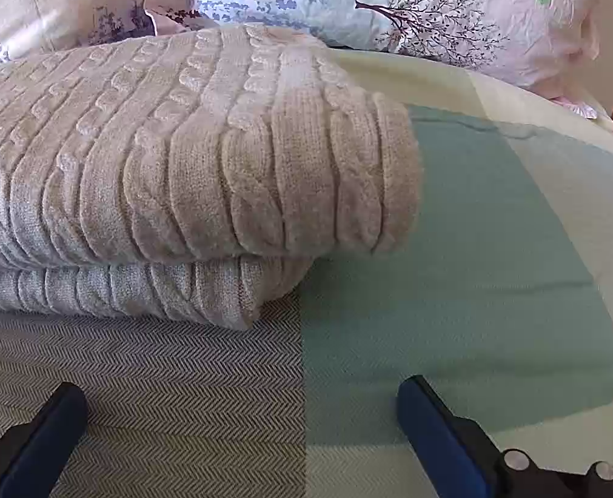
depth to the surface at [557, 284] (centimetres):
15.4
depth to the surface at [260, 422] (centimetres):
9.7
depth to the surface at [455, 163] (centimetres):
20.5
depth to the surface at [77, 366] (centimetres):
9.9
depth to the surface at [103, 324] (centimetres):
11.0
